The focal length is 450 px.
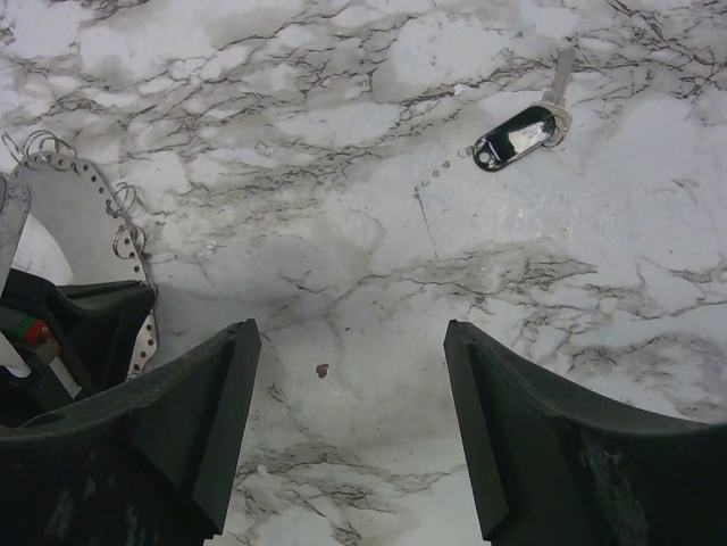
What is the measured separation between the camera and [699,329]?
245 millimetres

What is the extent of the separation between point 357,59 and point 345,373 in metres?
0.190

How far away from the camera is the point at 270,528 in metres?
0.282

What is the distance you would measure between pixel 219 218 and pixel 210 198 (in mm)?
14

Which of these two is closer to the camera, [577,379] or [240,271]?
[577,379]

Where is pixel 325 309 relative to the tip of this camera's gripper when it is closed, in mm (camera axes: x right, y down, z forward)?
(-20, 1, 125)

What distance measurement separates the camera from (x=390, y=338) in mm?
269

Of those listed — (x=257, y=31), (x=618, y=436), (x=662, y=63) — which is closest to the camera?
(x=618, y=436)

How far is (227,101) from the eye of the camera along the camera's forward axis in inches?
10.99

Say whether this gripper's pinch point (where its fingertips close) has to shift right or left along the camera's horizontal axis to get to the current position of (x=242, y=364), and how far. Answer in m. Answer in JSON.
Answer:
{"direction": "left", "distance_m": 0.032}

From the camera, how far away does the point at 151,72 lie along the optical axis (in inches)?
11.24

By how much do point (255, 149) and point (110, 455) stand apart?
23.8 cm

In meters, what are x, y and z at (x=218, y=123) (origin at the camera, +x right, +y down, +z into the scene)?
(-0.094, -0.097, 0.280)

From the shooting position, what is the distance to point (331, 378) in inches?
10.79

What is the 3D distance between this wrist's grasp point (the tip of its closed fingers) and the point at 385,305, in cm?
12.1

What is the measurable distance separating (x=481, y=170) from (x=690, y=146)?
0.375 feet

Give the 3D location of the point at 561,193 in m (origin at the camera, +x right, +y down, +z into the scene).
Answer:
(0.111, -0.047, 0.254)

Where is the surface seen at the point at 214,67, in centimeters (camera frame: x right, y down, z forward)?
(-9.7, -13.2, 28.0)

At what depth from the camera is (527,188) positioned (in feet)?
0.840

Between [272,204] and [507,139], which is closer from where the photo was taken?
[507,139]

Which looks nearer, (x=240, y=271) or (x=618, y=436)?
(x=618, y=436)

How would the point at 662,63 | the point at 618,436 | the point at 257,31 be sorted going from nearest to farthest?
the point at 618,436
the point at 662,63
the point at 257,31

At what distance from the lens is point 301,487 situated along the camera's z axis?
27.8 centimetres

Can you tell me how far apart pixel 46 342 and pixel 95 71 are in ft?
0.728

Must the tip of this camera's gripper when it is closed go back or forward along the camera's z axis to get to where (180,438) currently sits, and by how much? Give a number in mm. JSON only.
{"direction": "back", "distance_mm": 58}

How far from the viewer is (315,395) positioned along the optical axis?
0.905 feet

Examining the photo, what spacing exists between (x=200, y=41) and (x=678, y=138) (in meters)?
0.291
